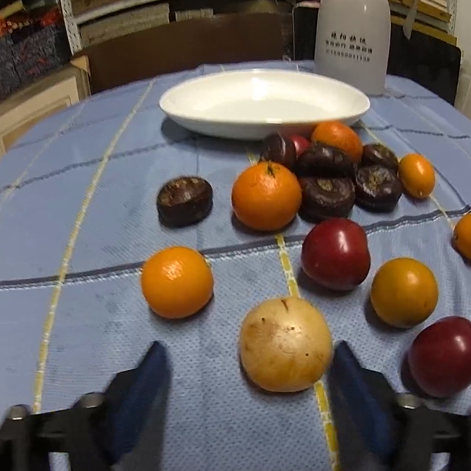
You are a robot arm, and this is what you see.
If I drag the round tan-yellow fruit near (286, 339) straight away from the red fruit near (445, 357), which way does it move in the image, left or right?
left
If a flashlight at the red fruit near (445, 357) were aimed straight at the round tan-yellow fruit near (286, 339), which way across the photo would its beam point, left or right?
left
